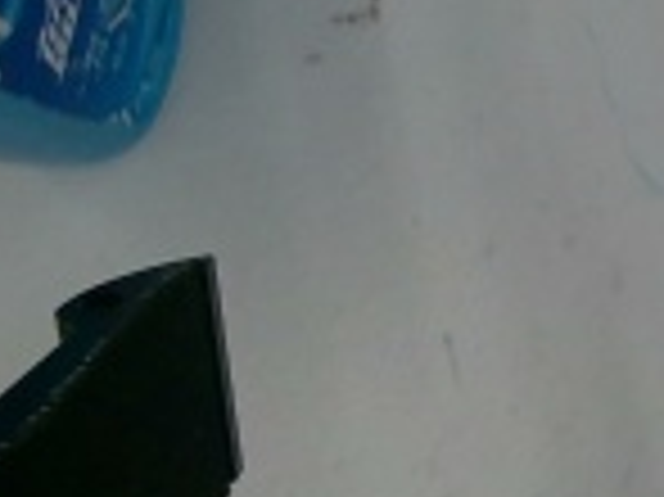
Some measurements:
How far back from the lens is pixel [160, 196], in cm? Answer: About 28.0 cm from the camera.
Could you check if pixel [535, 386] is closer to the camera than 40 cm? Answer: Yes
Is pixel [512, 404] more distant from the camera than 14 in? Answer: No
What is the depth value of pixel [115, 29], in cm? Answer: I'd say 23.3 cm.
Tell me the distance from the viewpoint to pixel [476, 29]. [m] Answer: Close to 0.270 m.
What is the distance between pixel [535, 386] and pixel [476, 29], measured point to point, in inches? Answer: Around 3.9 in, point to point.
